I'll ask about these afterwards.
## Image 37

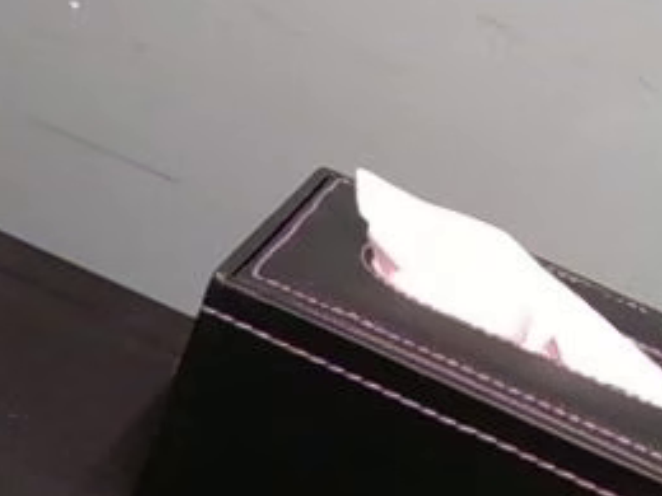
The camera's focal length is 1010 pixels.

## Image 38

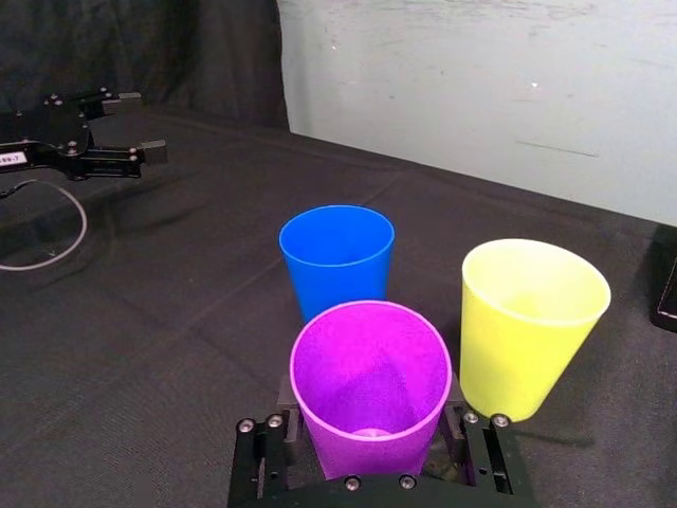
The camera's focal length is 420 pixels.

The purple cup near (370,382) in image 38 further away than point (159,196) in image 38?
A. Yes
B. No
B
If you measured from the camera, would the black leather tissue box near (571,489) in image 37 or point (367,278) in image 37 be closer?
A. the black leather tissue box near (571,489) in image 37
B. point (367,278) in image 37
A
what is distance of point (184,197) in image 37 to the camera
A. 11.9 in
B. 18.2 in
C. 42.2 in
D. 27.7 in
D
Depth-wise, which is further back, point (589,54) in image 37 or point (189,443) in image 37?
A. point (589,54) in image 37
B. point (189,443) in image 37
A
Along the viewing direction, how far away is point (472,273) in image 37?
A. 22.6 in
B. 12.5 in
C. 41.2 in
B
